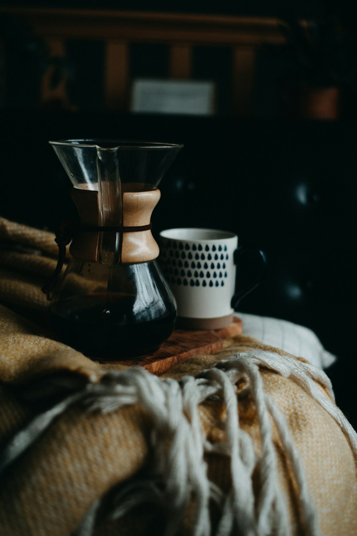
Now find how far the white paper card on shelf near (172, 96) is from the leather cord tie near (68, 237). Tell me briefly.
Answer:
Best guess: 88.6 centimeters.
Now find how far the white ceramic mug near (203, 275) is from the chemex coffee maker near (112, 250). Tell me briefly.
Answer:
Best guess: 17.5 centimeters.
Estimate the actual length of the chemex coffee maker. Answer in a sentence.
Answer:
I'd guess 21.1 centimeters.
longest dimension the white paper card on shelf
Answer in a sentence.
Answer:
I'd say 17.1 centimeters.
